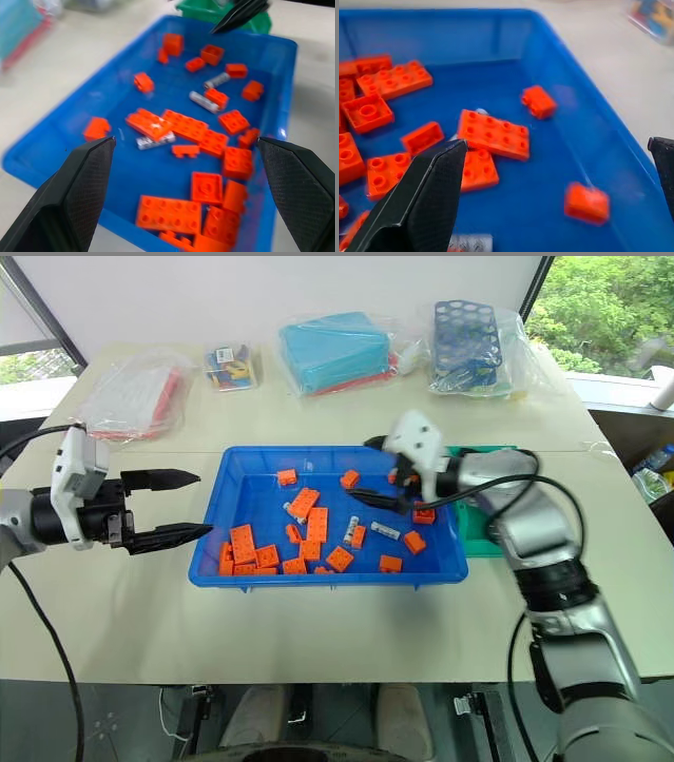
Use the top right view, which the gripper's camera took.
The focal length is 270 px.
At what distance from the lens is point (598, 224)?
198 mm

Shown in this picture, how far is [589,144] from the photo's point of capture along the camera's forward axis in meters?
0.221

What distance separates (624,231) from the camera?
0.192m

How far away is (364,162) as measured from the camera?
0.670ft

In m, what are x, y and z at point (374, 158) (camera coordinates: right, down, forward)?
(-0.096, 0.024, 0.196)

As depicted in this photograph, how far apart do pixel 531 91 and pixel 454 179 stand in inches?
7.67

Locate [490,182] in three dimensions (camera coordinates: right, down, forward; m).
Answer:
(-0.012, 0.043, 0.200)

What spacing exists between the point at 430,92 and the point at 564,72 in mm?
131

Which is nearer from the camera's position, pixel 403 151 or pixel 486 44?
pixel 403 151

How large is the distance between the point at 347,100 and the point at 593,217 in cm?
22.4

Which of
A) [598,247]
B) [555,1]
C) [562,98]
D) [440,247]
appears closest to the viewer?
[440,247]

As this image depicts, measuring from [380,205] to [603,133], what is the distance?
178 mm

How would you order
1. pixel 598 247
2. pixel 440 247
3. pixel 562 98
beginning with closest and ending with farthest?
pixel 440 247, pixel 598 247, pixel 562 98

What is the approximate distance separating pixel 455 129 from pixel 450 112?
0.021 meters

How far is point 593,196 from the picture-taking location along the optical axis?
0.651ft

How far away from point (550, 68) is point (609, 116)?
0.299ft

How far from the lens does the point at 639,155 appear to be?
0.580 feet

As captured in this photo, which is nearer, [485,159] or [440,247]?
[440,247]

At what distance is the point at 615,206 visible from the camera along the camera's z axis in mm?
198

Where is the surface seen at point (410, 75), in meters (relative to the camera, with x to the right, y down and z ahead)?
(-0.094, -0.050, 0.264)

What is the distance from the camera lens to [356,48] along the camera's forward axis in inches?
9.85

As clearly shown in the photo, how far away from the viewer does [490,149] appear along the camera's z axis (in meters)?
0.214

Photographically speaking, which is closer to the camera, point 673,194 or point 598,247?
point 673,194
